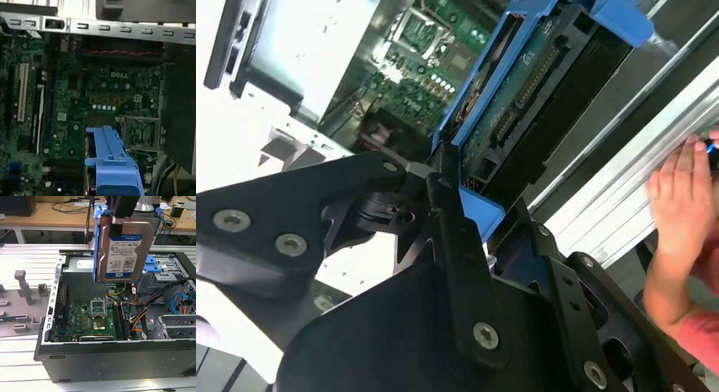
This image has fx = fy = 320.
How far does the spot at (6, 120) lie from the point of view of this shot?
Roughly 0.470 metres.
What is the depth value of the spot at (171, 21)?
Somewhere near 0.492 metres.
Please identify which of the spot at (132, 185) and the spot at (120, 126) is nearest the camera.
The nearer one is the spot at (132, 185).
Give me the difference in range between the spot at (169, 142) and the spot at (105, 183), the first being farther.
The spot at (169, 142) is farther by 0.306 metres.
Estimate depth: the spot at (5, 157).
Close to 0.471 metres.
